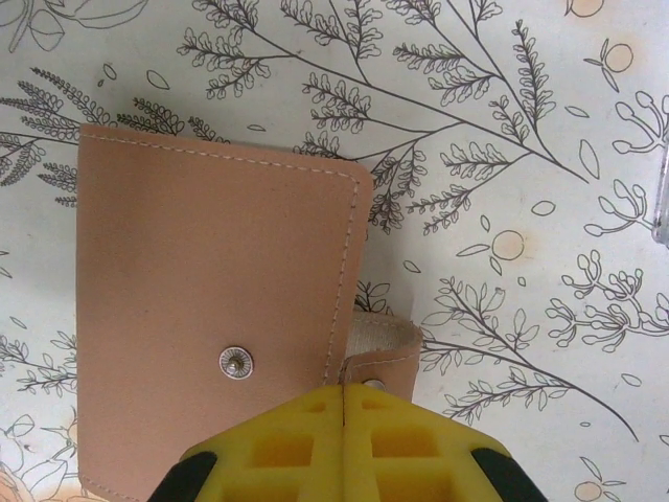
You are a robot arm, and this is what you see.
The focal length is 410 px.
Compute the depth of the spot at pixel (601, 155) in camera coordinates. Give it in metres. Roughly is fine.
I'd estimate 0.11 m.
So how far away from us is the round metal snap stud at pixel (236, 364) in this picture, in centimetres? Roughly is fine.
10 cm or so.
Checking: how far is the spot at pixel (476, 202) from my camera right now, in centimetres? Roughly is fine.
Somewhere near 11 cm.
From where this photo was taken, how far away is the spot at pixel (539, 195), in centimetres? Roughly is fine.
It's about 11 cm away.
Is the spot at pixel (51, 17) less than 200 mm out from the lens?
Yes.
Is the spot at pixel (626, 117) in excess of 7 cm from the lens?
Yes.
